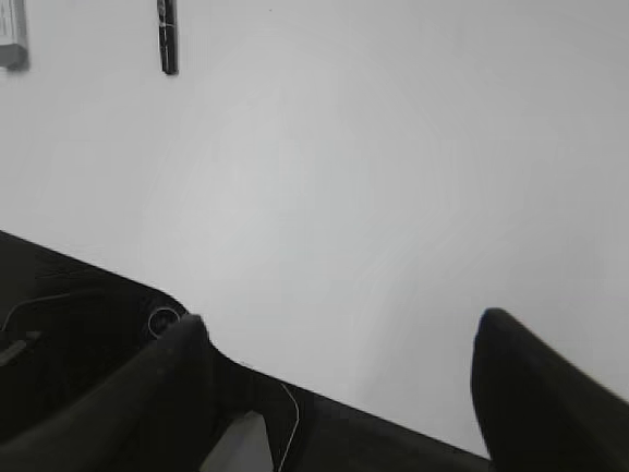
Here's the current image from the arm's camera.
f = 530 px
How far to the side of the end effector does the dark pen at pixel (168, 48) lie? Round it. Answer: Left 0.10 meters.
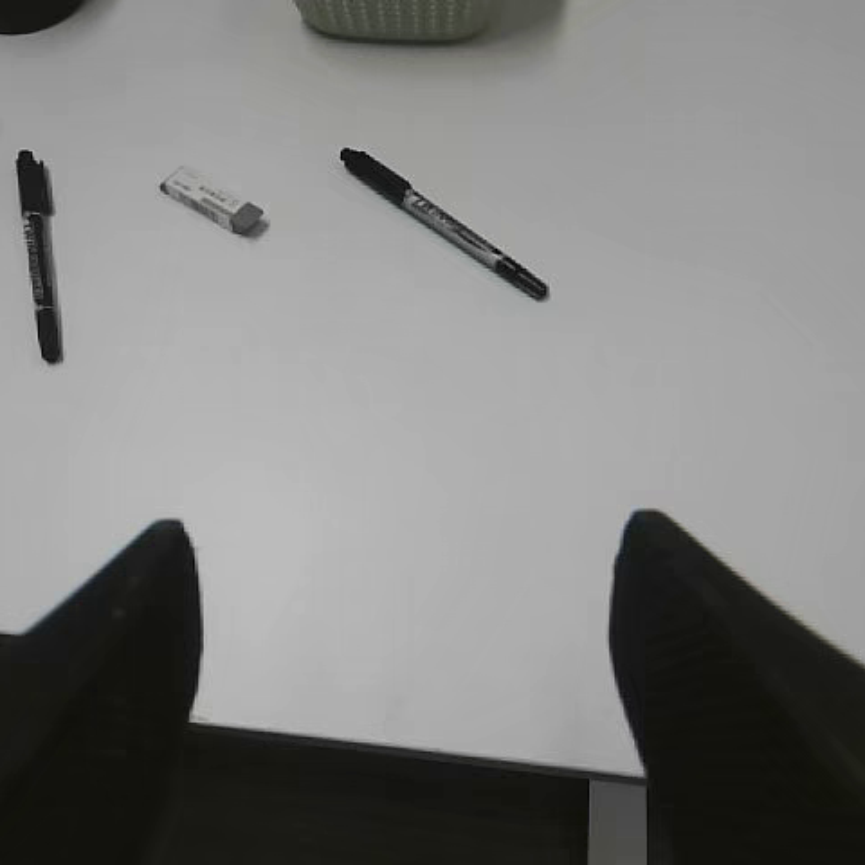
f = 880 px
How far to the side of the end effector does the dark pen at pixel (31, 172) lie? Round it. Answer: Left 0.19 meters.
